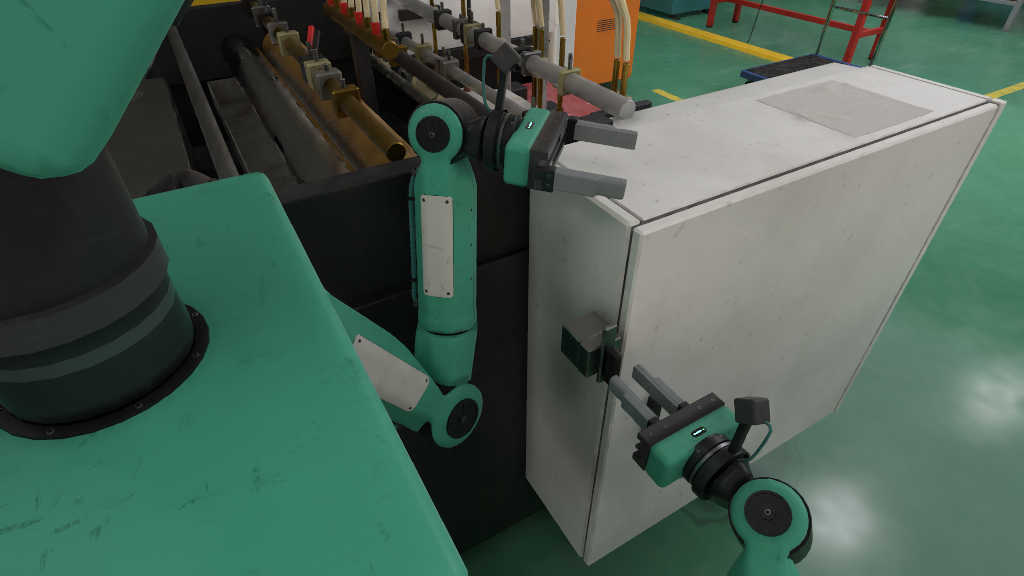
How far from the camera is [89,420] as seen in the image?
213 millimetres

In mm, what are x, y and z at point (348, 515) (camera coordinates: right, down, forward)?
(-54, 74, 182)

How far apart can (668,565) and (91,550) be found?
1372 mm

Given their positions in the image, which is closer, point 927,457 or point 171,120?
point 171,120

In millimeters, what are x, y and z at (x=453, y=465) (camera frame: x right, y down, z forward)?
(-115, 349, 1093)

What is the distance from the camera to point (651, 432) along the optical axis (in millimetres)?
590

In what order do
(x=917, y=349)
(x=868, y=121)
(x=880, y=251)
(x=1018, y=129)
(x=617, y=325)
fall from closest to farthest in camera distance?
(x=617, y=325)
(x=868, y=121)
(x=880, y=251)
(x=917, y=349)
(x=1018, y=129)

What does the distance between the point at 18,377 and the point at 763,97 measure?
3.328 feet

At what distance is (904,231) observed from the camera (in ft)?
3.25

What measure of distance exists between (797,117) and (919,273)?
70.33 inches

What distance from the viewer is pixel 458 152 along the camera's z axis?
63.0 centimetres

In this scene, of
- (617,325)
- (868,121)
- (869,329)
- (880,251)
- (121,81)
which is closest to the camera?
(121,81)

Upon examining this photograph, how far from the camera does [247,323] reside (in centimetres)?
25.6

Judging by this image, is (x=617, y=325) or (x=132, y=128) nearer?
(x=617, y=325)

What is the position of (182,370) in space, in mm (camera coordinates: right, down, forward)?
(-137, 34, 231)

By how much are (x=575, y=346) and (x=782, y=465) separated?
1124 mm

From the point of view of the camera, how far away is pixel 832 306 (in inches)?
39.72

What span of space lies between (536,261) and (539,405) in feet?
1.04

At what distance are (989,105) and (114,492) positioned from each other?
1217 mm

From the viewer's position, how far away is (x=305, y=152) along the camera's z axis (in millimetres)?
894

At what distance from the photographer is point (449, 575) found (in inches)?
6.59

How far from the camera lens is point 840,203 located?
81.0cm

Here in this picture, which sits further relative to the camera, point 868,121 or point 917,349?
point 917,349
